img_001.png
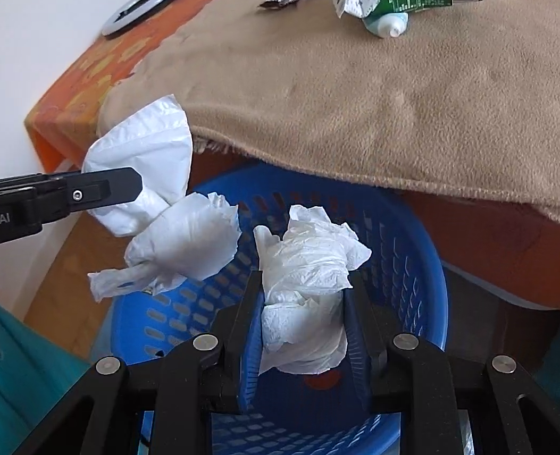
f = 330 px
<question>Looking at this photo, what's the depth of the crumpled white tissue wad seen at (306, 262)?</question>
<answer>11.7 centimetres.</answer>
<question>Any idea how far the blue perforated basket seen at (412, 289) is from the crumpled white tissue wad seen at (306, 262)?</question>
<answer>12.6 centimetres.</answer>
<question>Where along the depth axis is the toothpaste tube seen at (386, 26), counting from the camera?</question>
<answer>19.9 centimetres.</answer>
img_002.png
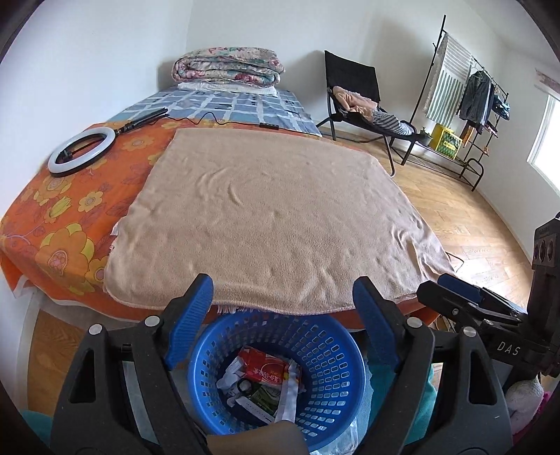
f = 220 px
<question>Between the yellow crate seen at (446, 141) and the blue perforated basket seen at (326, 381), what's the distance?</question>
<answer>231.6 centimetres.</answer>
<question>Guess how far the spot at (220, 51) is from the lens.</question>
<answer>100.1 centimetres.</answer>
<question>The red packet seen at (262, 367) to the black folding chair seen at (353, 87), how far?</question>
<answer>187.3 centimetres.</answer>
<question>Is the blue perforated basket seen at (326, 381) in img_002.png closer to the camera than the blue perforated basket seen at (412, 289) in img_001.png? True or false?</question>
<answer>False.</answer>
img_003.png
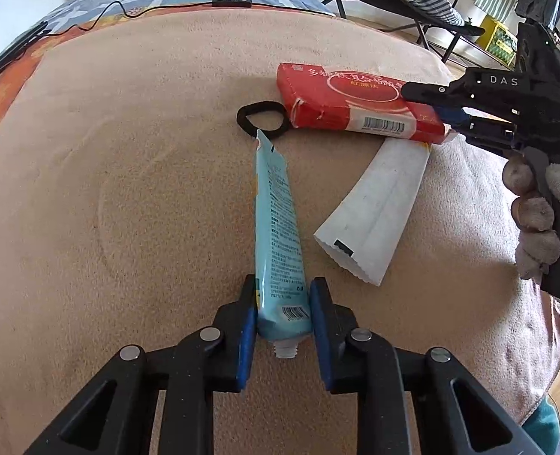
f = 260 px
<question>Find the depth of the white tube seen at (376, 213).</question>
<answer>13.4 centimetres.</answer>
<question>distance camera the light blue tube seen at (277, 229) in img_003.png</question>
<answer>12.6 centimetres.</answer>
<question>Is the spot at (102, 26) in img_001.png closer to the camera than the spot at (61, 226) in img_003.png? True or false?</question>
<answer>False.</answer>
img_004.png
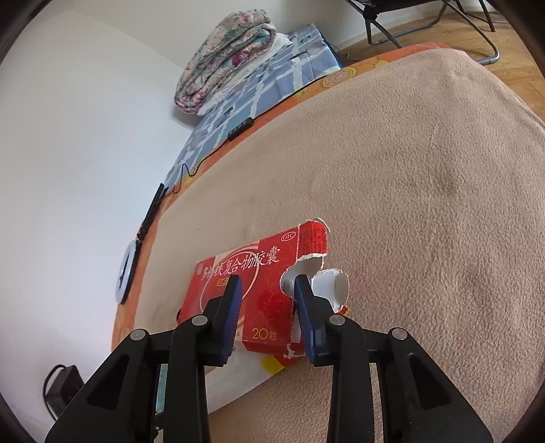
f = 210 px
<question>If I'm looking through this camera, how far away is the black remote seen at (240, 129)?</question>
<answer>37.3 centimetres.</answer>
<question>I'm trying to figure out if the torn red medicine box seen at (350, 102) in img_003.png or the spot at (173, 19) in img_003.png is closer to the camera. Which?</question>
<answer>The torn red medicine box seen at (350, 102) in img_003.png.</answer>
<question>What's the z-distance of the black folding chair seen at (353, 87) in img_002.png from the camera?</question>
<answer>144.9 centimetres.</answer>
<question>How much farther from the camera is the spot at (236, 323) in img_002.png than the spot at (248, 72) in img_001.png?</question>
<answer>6.4 centimetres.</answer>
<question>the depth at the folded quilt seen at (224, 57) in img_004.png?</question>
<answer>79.6 centimetres.</answer>
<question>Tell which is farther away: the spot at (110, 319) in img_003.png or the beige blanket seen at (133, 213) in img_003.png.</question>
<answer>The beige blanket seen at (133, 213) in img_003.png.</answer>
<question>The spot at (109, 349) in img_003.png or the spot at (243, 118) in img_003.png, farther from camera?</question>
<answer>The spot at (243, 118) in img_003.png.</answer>
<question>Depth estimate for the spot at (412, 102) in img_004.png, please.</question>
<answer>12.8 centimetres.</answer>
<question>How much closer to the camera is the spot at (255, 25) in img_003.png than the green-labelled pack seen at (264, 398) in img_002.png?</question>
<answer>7.8 centimetres.</answer>
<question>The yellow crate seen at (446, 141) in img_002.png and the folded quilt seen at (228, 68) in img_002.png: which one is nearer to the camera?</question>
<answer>The folded quilt.</answer>
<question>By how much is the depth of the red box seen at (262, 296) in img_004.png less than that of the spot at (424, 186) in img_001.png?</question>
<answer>3.9 centimetres.</answer>
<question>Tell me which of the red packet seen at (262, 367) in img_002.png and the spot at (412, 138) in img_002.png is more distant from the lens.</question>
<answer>The spot at (412, 138) in img_002.png.</answer>
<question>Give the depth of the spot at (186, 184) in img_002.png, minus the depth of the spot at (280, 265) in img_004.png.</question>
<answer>26.3 centimetres.</answer>
